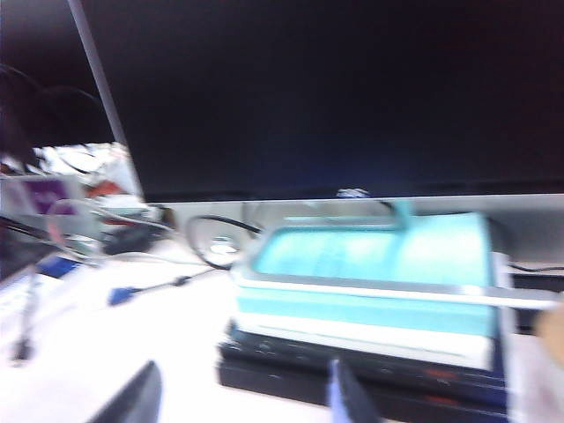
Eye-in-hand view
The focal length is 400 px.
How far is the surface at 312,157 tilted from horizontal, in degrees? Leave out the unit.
85
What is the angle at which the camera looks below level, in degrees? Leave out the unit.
25
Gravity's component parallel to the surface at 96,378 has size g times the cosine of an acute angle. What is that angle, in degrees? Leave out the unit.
90
